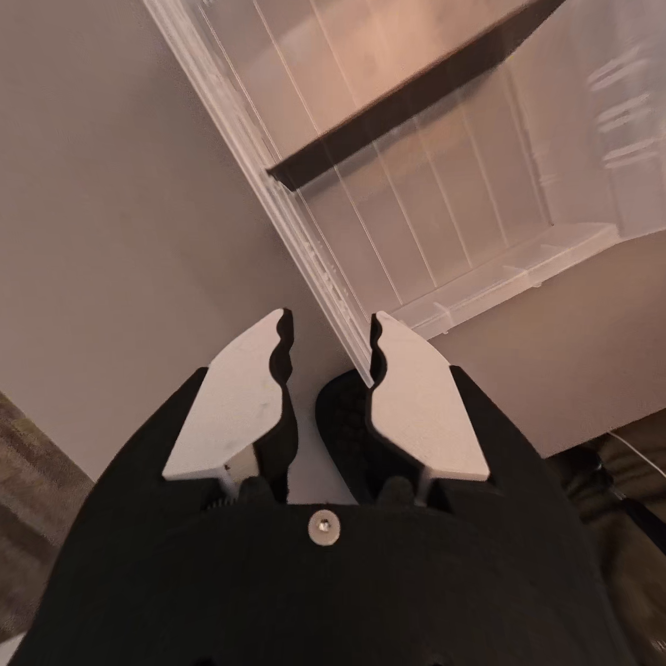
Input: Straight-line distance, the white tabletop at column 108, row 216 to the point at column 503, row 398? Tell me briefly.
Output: My estimate is 0.402 meters.
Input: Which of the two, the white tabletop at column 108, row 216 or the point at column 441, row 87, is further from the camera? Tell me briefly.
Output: The white tabletop at column 108, row 216 is more distant.
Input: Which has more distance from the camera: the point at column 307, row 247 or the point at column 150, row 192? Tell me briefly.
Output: The point at column 150, row 192, I'd say.
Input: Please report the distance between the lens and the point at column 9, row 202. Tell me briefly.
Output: It's roughly 0.225 meters from the lens.
